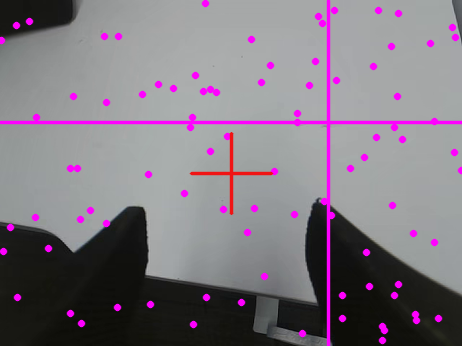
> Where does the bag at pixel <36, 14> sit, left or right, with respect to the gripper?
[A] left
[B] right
[A]
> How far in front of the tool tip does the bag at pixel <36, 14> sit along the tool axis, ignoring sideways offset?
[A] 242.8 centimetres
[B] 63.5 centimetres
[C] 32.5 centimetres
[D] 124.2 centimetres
[C]
